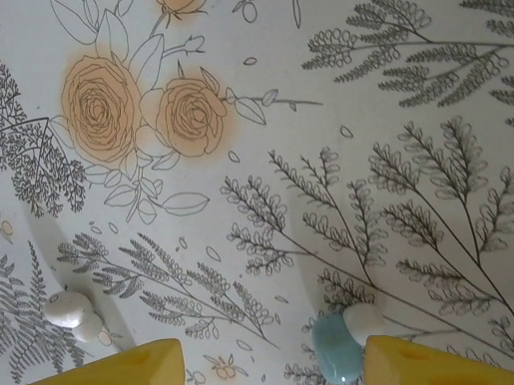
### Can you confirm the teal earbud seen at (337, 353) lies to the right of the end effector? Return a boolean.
True

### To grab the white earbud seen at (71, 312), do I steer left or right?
Left

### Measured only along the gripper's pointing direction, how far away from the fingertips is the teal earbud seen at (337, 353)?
1.7 centimeters

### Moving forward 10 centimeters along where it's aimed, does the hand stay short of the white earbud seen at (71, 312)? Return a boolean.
False

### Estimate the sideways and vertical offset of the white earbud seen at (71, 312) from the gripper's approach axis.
8.6 centimeters left, then 3.9 centimeters down

